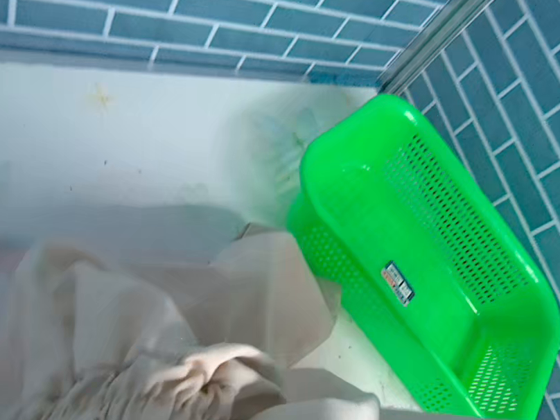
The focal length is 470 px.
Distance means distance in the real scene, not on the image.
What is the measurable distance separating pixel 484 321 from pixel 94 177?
0.546 metres

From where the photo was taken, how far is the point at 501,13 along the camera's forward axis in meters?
0.684

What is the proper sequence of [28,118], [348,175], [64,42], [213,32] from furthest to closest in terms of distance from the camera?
[348,175]
[213,32]
[64,42]
[28,118]

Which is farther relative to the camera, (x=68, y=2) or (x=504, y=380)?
(x=504, y=380)

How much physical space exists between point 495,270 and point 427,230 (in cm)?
10.4

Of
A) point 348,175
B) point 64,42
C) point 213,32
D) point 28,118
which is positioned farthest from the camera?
point 348,175

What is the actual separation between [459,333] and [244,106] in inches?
16.34

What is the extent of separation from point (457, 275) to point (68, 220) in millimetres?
520

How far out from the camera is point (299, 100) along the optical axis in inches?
27.16

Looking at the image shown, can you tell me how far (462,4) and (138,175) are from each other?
1.693 ft

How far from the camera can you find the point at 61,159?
1.495 feet

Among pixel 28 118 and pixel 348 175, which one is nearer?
pixel 28 118

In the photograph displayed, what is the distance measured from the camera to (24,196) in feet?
1.379

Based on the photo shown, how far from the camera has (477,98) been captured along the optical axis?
71.9cm

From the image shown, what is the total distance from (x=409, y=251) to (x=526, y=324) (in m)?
0.178

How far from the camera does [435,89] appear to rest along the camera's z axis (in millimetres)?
768

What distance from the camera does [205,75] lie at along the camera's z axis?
609 mm

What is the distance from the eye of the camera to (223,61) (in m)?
0.629

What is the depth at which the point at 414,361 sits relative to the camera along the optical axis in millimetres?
487

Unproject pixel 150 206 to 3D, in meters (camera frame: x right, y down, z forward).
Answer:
(-0.134, 0.000, 0.482)

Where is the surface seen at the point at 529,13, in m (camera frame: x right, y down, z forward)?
(0.332, -0.238, 0.657)

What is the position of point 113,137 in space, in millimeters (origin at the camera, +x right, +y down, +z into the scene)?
(-173, -66, 497)

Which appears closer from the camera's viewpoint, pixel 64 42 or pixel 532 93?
pixel 64 42
